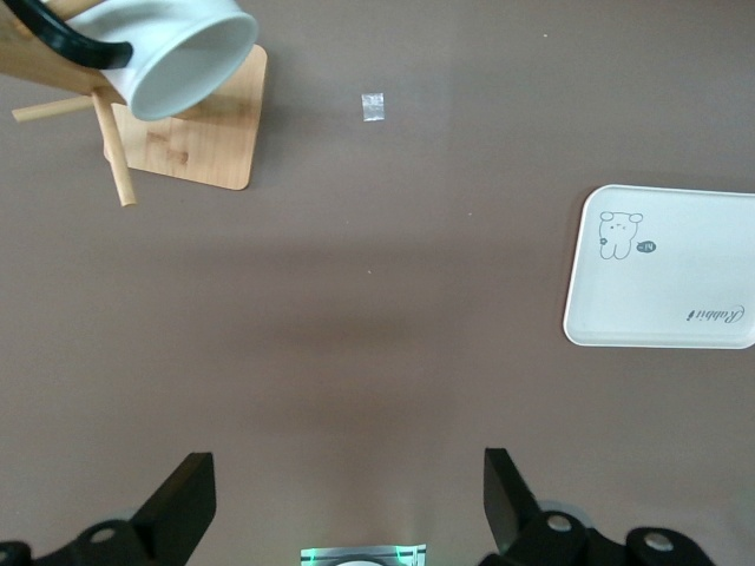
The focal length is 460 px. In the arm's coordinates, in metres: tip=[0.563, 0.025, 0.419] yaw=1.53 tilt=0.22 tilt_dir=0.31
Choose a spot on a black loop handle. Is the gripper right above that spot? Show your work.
Black loop handle: at (92, 53)
Where the gripper would land: (346, 241)
Gap right in the picture: about -0.119 m
Gap up in the picture: about 0.156 m
Picture right, in the arm's axes = (cos(yaw), sin(yaw)) = (cos(1.53), sin(1.53)) = (0.041, 0.999)
Picture up, in the arm's axes = (-sin(yaw), cos(yaw)) = (-0.999, 0.041)
Move = gap right * picture right + gap up * picture up = -0.119 * (0.041, 0.999) + 0.156 * (-0.999, 0.041) = (-0.161, -0.112) m
New position = tip + move = (0.563, 0.025) + (-0.161, -0.112) = (0.402, -0.087) m
Distance to move = sqrt((-0.161)^2 + (-0.112)^2) = 0.196 m
Lined up (within 0.02 m)? 0.196 >= 0.02, so no
